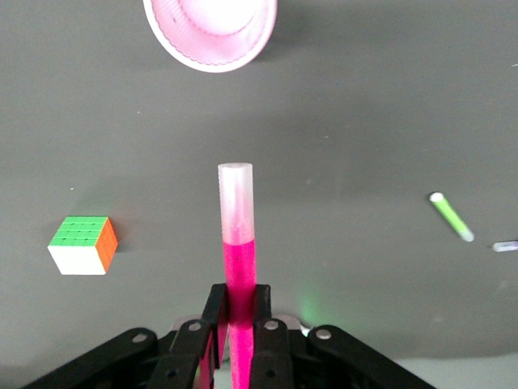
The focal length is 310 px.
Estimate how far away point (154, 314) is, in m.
0.625
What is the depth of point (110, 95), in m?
0.349
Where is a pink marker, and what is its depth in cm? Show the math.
Position in the image: (236, 186)
Endpoints: (225, 276), (255, 275)
Size in pixels = sqrt((255 - 225)**2 + (276 - 275)**2) = 30 px
Physical size ~ 1.5 cm
Distance = focal length * physical size / size in pixels = 310 * 1.5 / 30 = 15.5 cm
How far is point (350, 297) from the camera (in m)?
0.618
